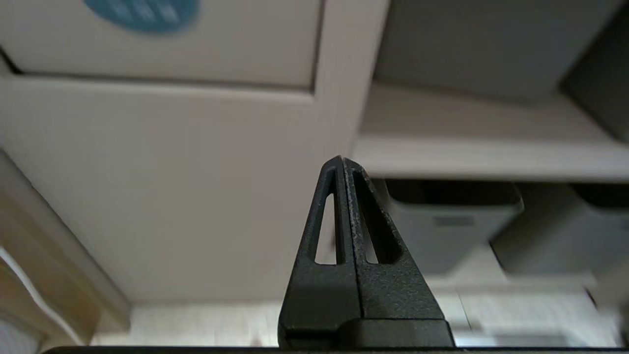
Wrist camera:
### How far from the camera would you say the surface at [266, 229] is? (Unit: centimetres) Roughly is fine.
52 centimetres.

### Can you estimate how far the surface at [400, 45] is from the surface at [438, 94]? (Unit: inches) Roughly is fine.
5 inches.

